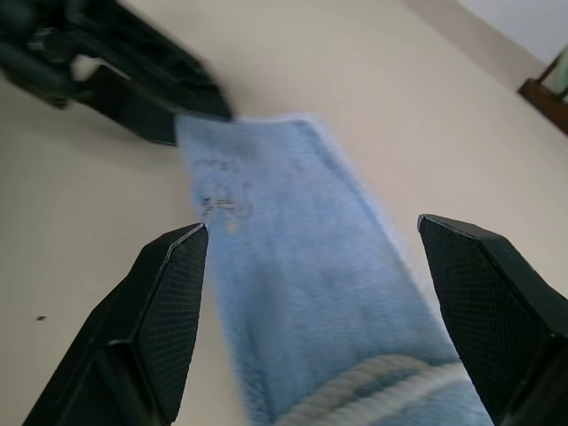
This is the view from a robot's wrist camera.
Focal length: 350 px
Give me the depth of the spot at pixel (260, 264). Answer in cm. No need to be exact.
Approx. 18 centimetres.
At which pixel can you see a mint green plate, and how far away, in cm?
I'd need a view that shows the mint green plate, and this one doesn't.
